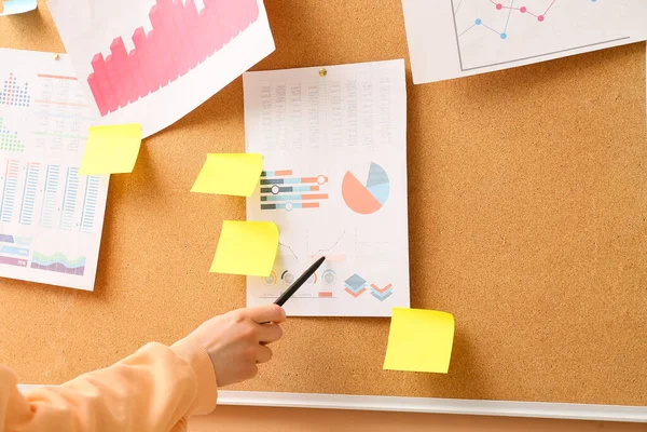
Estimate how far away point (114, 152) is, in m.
0.838
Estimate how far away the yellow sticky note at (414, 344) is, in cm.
72.7
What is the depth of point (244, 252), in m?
0.784
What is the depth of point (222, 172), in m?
0.791
